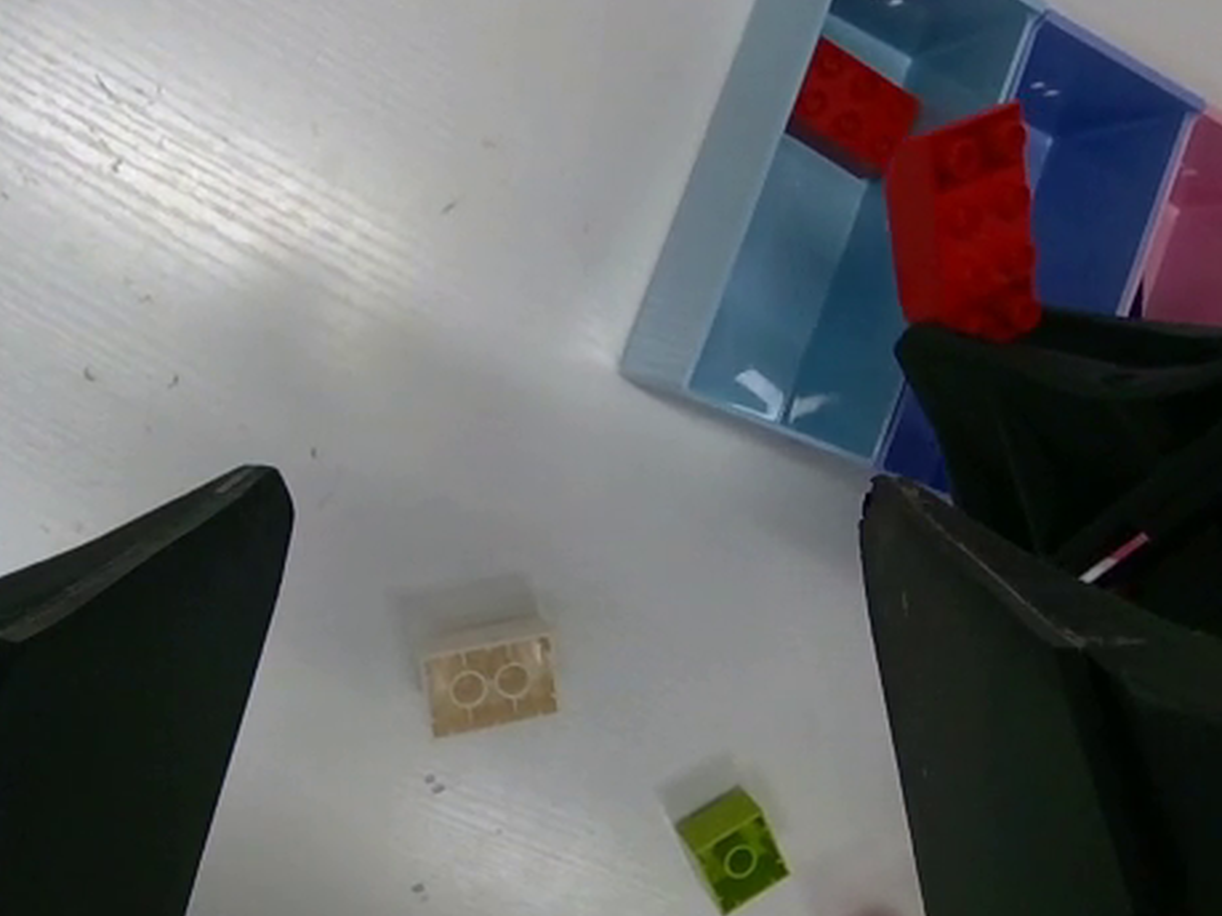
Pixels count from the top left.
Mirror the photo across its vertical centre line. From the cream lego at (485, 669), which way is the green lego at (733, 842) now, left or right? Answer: Left.
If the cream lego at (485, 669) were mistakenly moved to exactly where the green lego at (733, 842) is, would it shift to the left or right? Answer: Right.
